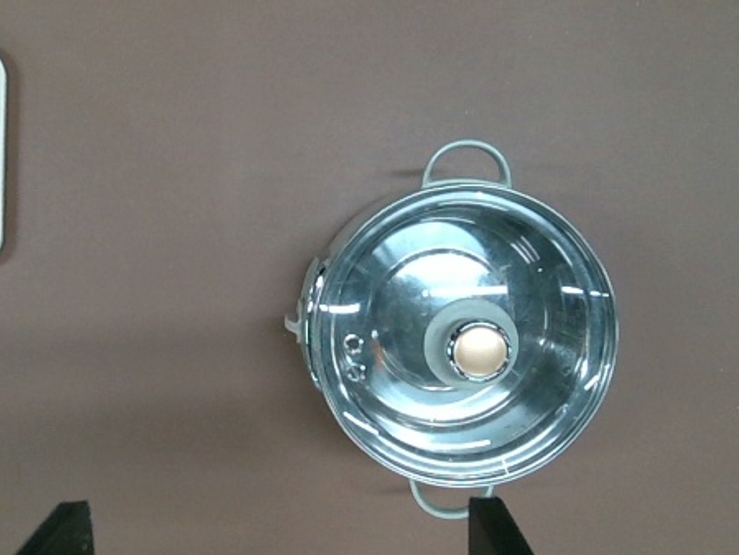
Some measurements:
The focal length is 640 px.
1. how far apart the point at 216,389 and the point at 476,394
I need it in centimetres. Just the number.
25.3
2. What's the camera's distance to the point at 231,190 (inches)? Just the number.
24.2
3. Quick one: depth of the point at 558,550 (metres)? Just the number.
0.663
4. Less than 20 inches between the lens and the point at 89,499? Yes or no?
no
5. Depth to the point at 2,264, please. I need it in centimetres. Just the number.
60.4
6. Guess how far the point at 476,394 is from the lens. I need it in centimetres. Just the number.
59.5
